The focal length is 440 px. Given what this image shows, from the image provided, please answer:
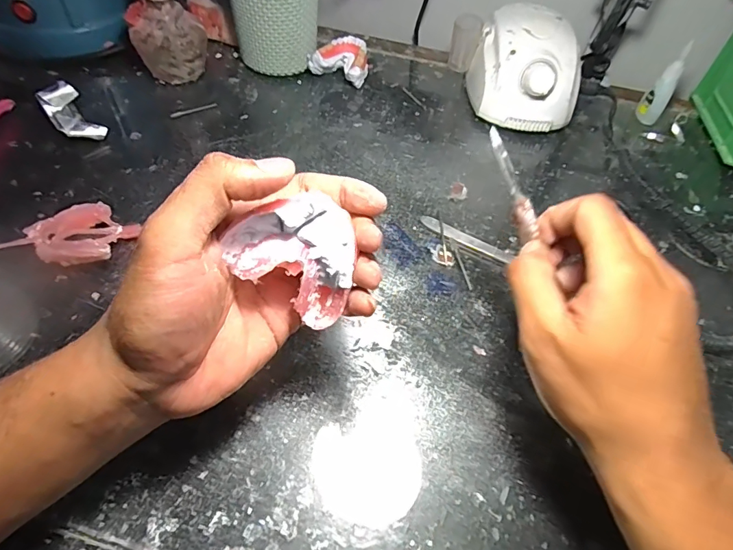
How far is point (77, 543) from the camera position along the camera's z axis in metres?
0.228

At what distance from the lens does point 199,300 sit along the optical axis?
0.179 metres

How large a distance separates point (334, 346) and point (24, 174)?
0.318 metres

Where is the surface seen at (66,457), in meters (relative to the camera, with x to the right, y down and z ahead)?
(-0.128, 0.078, 0.188)

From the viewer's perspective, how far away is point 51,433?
0.180m

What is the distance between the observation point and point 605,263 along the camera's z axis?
199mm

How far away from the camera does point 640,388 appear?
7.24 inches

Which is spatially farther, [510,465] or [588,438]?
[510,465]

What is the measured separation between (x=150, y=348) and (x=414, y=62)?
20.15 inches

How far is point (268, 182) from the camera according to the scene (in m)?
0.183

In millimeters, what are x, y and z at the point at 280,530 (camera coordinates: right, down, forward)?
(-46, 137, 236)

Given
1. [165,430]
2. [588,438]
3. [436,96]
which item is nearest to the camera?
[588,438]

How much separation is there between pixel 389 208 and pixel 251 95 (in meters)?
0.222

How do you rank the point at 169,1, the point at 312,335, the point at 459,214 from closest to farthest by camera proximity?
the point at 312,335
the point at 459,214
the point at 169,1

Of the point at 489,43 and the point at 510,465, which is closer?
the point at 510,465

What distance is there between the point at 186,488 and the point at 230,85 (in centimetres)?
41.7

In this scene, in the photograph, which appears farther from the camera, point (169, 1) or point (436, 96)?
point (436, 96)

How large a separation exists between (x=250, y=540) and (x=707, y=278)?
400 millimetres

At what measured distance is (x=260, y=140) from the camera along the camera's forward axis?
0.436m

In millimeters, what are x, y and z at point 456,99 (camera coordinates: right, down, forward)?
(105, -204, 513)

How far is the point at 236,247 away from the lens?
209 millimetres

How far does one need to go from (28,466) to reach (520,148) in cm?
46.4

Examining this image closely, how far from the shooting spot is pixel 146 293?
0.552 feet
